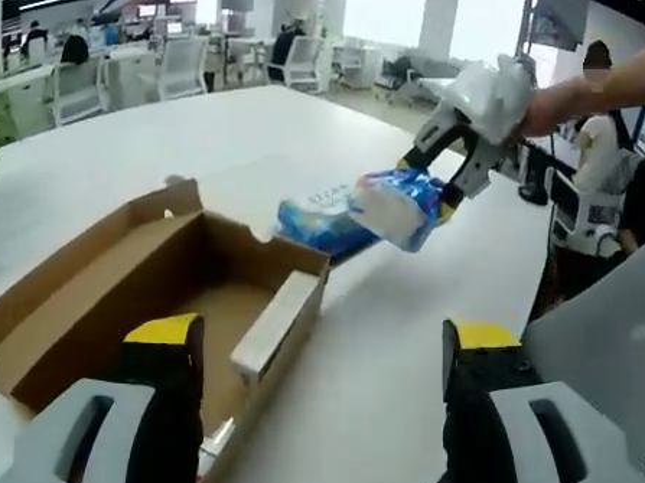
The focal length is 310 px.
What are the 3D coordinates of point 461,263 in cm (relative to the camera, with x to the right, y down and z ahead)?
(21.1, 3.9, 43.6)

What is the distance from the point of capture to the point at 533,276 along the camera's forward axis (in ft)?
1.385

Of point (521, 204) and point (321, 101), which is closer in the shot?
point (521, 204)

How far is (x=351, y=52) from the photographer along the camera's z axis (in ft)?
13.659

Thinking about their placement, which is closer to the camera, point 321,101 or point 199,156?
point 199,156

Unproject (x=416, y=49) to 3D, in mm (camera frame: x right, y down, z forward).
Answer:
(1631, -3173, 4258)

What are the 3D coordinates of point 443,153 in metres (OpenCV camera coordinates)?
(0.339, -0.235, 0.777)

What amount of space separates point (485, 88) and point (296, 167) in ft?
1.454

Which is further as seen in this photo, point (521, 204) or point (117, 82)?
point (117, 82)

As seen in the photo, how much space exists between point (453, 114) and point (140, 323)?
15.37 inches

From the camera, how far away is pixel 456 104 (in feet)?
0.759

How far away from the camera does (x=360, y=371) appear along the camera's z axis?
0.963 feet

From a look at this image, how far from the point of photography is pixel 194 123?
0.749 m

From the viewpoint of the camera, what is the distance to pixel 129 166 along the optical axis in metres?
0.535

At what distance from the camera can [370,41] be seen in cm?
458.1

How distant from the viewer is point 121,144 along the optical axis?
0.608 metres

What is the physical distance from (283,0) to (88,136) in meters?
6.672

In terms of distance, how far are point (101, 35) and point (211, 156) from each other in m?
5.437

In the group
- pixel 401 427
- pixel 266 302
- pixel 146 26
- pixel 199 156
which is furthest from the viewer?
pixel 146 26

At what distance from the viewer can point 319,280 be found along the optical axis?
0.296 m

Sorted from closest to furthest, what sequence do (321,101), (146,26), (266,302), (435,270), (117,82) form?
(266,302) → (435,270) → (321,101) → (117,82) → (146,26)

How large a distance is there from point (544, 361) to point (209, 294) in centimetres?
41.1

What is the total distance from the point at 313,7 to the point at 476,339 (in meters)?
3.846
